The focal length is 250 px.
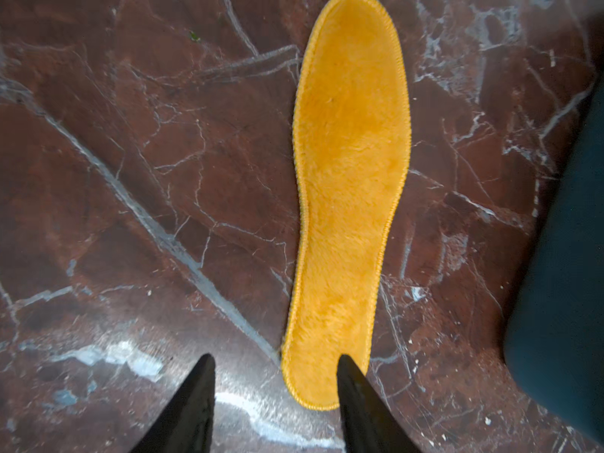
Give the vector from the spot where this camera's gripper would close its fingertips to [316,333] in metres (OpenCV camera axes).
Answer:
(0.017, 0.012, 0.063)

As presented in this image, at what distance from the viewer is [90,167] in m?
0.120

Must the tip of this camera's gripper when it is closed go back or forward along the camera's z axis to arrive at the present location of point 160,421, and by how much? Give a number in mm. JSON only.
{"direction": "back", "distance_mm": 33}

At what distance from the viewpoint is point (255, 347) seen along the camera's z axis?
15.3 centimetres

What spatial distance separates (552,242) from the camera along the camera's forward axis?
7.81 inches

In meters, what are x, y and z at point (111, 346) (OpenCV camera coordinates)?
(-0.103, 0.061, 0.128)

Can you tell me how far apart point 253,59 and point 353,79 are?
61mm

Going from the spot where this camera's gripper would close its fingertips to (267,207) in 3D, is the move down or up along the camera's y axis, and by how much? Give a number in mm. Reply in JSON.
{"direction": "up", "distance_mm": 61}

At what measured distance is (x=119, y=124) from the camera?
12.3cm

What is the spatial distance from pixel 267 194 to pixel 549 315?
0.197m

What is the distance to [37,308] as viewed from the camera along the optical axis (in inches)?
4.56

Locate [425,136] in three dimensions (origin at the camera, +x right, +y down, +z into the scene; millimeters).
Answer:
(84, -58, 182)

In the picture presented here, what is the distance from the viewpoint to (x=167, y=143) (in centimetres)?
13.1

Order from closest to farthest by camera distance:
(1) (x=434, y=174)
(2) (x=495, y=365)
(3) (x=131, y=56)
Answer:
1. (3) (x=131, y=56)
2. (1) (x=434, y=174)
3. (2) (x=495, y=365)

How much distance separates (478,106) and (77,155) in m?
0.256

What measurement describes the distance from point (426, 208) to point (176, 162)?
0.541ft

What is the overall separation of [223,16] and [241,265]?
0.430ft

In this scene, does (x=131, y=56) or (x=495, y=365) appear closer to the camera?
(x=131, y=56)

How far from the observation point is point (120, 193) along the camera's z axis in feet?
0.410

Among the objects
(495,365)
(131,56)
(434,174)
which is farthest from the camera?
(495,365)

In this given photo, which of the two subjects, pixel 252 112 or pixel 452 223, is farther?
pixel 452 223

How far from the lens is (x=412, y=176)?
18.1cm

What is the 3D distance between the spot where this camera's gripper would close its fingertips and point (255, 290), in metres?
0.061

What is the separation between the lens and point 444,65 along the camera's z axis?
0.184m

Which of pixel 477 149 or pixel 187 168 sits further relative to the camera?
pixel 477 149

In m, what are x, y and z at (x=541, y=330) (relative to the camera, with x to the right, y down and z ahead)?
(0.156, 0.064, 0.182)

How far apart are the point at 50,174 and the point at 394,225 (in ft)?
0.651
